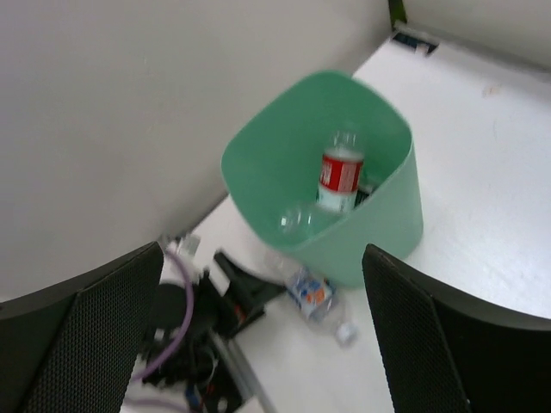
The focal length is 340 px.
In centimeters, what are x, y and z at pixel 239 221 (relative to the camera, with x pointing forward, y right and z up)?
(73.3, -7.8, -2.1)

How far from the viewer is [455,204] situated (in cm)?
54.1

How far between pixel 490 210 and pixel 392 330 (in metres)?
0.50

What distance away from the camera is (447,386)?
76mm

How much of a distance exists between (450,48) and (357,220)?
20.95 inches

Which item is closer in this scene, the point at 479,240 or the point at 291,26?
the point at 479,240

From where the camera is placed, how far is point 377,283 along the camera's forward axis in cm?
12.8

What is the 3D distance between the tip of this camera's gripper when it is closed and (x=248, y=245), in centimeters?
55.1

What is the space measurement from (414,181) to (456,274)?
20.9 centimetres

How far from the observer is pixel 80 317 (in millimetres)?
88

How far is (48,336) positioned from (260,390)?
0.56 m

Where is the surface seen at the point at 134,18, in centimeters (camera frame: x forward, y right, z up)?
(50.0, -21.1, 29.0)

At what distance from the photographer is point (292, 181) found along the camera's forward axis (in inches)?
22.31

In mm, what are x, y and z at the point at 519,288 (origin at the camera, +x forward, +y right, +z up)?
(457, 335, -106)

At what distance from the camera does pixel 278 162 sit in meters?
0.52

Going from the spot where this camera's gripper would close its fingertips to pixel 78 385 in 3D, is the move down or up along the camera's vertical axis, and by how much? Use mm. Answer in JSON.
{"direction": "down", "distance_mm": 29}

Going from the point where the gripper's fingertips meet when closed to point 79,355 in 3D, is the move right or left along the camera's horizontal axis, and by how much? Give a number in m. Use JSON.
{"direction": "left", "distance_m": 0.046}

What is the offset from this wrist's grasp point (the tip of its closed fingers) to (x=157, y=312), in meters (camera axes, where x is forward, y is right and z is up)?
(0.215, -0.123, -0.093)

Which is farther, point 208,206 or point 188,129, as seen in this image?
point 208,206

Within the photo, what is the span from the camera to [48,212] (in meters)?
0.62

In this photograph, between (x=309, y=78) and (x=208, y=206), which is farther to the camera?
(x=208, y=206)

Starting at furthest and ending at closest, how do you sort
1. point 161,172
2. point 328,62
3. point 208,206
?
point 208,206, point 328,62, point 161,172

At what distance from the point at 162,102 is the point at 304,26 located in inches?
12.44

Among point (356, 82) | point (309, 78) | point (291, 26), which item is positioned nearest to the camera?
point (356, 82)

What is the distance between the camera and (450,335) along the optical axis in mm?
75

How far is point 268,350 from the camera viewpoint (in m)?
0.58

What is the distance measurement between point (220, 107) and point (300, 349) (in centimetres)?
47.9
